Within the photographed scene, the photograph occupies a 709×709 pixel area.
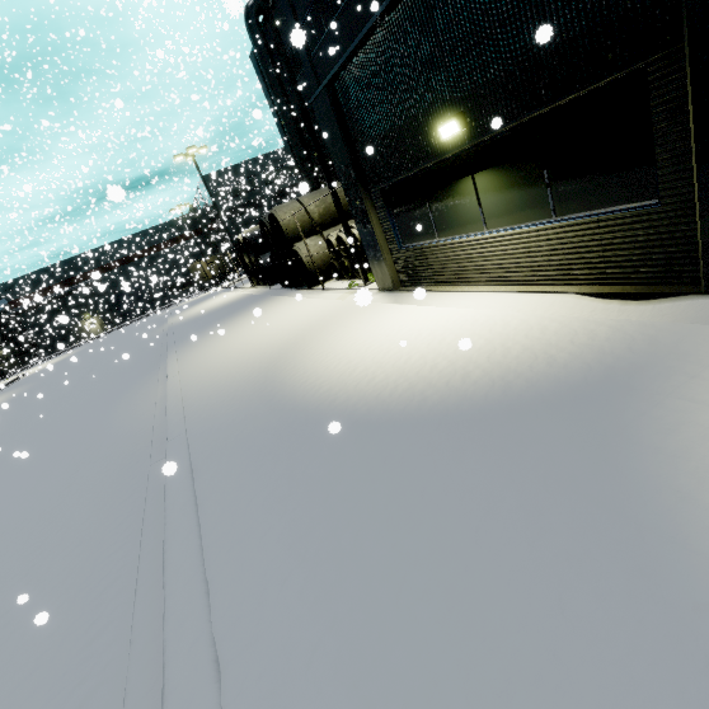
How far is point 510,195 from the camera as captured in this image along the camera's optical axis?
7.00 metres

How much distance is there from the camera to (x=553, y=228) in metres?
6.41

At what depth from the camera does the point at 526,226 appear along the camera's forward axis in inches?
272

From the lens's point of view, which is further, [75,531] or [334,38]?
[334,38]

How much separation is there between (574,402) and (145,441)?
7.48 meters

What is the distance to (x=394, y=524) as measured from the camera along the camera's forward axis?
3.03 m

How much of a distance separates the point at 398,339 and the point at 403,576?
15.4ft

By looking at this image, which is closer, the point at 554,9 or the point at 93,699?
the point at 93,699

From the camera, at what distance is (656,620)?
1.87 m

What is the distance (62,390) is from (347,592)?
2187cm

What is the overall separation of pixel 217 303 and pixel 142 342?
218 inches

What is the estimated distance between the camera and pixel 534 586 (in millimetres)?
2220

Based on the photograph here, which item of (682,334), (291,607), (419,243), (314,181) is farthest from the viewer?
(314,181)

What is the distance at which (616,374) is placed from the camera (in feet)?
12.4

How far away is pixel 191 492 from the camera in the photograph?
4.57m

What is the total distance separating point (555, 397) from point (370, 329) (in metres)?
4.69

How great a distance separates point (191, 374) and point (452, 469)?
29.0ft

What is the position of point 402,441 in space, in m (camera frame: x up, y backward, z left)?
(-0.87, -4.01, -0.47)

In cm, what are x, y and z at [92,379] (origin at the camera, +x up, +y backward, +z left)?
(-122, -1908, 1257)

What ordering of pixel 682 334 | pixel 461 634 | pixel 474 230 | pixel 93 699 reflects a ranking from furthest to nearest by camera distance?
1. pixel 474 230
2. pixel 682 334
3. pixel 93 699
4. pixel 461 634

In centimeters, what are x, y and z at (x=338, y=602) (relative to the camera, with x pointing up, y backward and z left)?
(-162, -256, 11)

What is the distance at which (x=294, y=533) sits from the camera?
11.0 feet

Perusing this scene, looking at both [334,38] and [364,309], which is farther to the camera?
[334,38]
